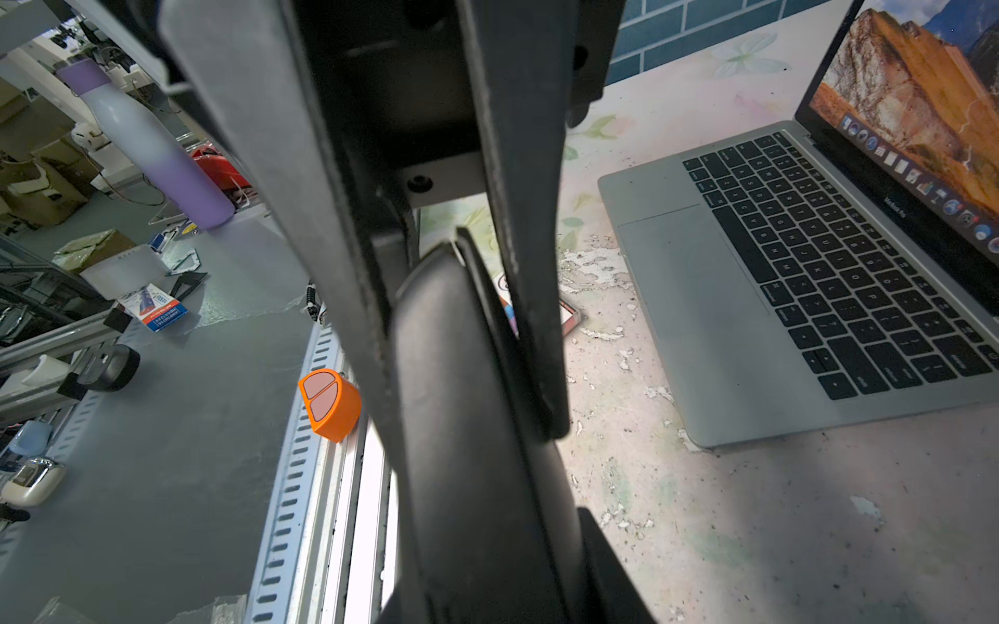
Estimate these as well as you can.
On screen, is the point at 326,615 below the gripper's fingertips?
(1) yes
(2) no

(1) yes

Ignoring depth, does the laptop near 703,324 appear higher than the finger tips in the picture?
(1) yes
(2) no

(1) yes

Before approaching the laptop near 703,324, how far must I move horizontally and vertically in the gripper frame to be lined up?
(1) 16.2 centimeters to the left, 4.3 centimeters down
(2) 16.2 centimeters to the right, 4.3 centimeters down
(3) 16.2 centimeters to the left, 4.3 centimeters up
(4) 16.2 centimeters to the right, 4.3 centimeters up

(2) 16.2 centimeters to the right, 4.3 centimeters down

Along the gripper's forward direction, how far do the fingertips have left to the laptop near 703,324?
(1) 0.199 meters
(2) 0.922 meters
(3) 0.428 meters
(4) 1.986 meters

(1) 0.199 meters

